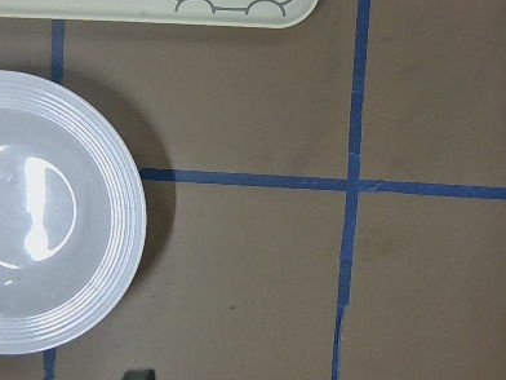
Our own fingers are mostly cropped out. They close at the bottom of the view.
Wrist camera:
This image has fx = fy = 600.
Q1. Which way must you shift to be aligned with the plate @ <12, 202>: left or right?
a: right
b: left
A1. b: left

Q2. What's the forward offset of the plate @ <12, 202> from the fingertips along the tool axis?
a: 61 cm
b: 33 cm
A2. b: 33 cm

